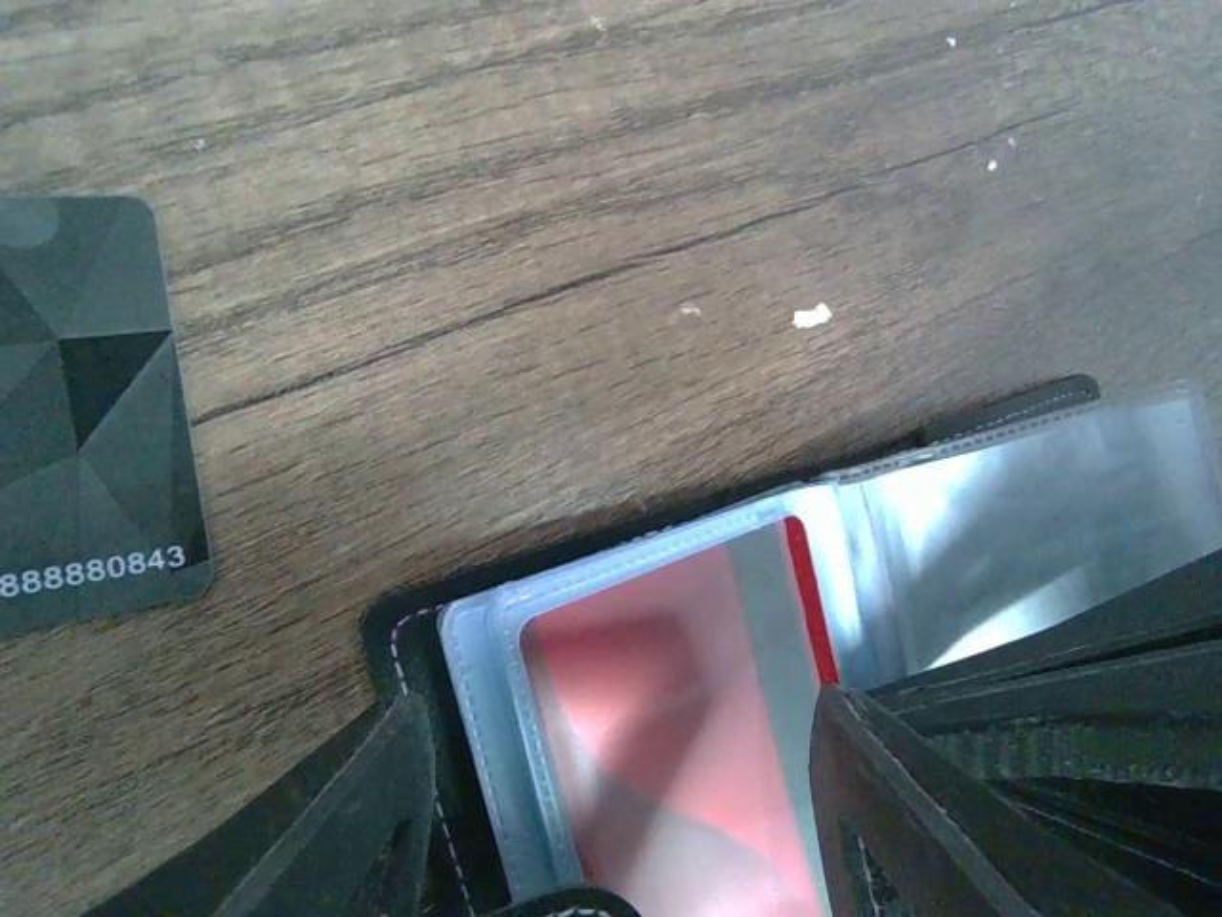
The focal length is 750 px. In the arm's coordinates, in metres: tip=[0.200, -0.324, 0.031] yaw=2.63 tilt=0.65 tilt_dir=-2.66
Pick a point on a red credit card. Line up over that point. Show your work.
Red credit card: at (676, 679)
Spot straight below the gripper: (589, 716)
Error right in the image ≈ 0.015 m
Error up in the image ≈ 0.005 m
Image right, in the arm's axes = (cos(yaw), sin(yaw)) = (cos(2.63), sin(2.63)) = (-0.872, 0.490)
Image up, in the arm's axes = (-sin(yaw), cos(yaw)) = (-0.490, -0.872)
Move = error right × image right + error up × image up = 0.015 × (-0.872, 0.490) + 0.005 × (-0.490, -0.872) = (-0.016, 0.003) m
Goal = tip + move = (0.200, -0.324) + (-0.016, 0.003) = (0.184, -0.321) m
Length of the move = √((-0.016)² + 0.003²) = 0.016 m
Lined up before the move (within 0.02 m)? 0.016 < 0.02, so yes
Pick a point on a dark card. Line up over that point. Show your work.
Dark card: at (104, 535)
Spot straight below the gripper: (589, 716)
Error right in the image ≈ -0.062 m
Error up in the image ≈ 0.027 m
Image right, in the arm's axes = (cos(yaw), sin(yaw)) = (cos(2.63), sin(2.63)) = (-0.872, 0.490)
Image up, in the arm's axes = (-sin(yaw), cos(yaw)) = (-0.490, -0.872)
Move = error right × image right + error up × image up = -0.062 × (-0.872, 0.490) + 0.027 × (-0.490, -0.872) = (0.041, -0.054) m
Goal = tip + move = (0.200, -0.324) + (0.041, -0.054) = (0.241, -0.378) m
Length of the move = √(0.041² + (-0.054)²) = 0.068 m
Lined up before the move (within 0.02 m)? 0.068 ≥ 0.02, so no
